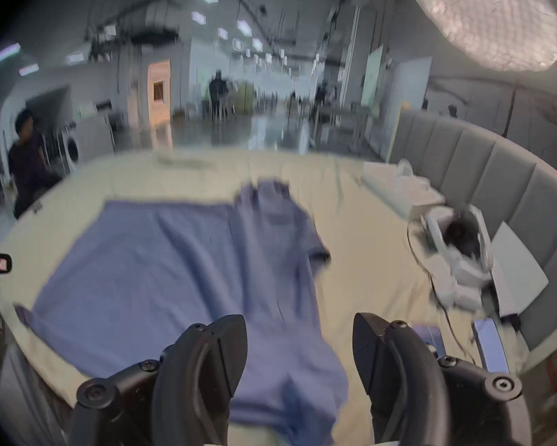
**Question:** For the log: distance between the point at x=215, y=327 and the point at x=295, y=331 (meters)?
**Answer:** approximately 0.204 m

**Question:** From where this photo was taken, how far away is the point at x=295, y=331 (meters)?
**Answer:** approximately 0.253 m

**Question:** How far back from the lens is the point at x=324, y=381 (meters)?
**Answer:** approximately 0.187 m

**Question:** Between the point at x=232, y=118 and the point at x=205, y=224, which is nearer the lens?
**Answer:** the point at x=205, y=224

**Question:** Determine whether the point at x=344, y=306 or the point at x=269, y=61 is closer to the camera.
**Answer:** the point at x=344, y=306

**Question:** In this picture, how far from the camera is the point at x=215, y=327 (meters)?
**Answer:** approximately 0.086 m

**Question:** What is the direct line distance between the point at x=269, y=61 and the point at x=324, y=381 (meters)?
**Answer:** approximately 7.408 m

